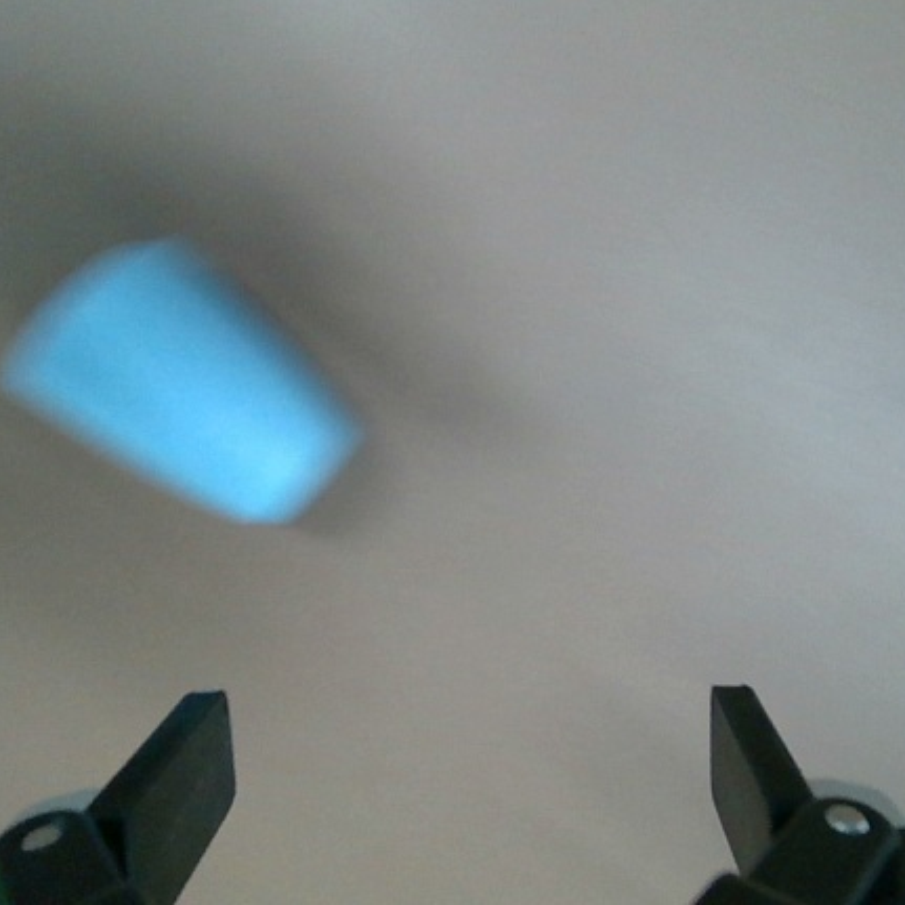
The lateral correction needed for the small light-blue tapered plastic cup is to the left.
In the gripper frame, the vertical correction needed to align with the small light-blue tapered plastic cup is sixty-two millimetres up.
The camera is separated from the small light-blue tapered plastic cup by two hundred eighty-six millimetres.
